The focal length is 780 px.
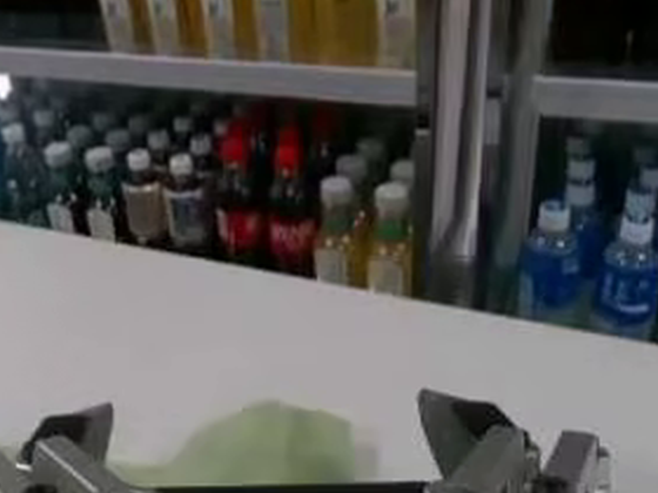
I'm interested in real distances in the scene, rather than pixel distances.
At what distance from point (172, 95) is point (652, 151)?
70.0cm

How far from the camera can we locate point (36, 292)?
0.367 m

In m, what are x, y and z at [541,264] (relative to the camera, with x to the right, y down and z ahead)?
(0.225, 0.019, 0.861)

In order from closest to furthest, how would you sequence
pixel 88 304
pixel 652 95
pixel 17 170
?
pixel 88 304
pixel 652 95
pixel 17 170

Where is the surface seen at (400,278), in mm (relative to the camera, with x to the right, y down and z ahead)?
(83, 38, 953)

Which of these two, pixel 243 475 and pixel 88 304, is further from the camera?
pixel 88 304

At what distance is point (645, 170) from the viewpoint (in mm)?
927

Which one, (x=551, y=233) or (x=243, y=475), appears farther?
(x=551, y=233)

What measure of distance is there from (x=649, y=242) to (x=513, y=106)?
20.5 centimetres

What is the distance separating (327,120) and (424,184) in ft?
0.851

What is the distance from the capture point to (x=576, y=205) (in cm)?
89.3

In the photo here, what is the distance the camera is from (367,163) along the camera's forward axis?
3.321ft

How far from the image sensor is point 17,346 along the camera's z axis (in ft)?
1.091

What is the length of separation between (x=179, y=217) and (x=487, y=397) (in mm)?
790

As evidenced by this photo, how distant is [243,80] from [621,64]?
1.322ft

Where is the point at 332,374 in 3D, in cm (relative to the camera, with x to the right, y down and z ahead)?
(0.1, 5.0, 30.9)

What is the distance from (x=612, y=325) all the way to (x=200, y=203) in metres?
0.516

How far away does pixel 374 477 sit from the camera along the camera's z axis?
0.878ft

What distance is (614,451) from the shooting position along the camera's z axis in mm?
272

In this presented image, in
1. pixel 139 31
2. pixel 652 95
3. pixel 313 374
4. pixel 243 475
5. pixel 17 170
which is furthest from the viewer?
pixel 17 170

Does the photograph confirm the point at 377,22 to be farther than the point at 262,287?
Yes

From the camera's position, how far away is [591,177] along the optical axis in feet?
3.042

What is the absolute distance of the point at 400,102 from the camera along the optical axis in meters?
0.850
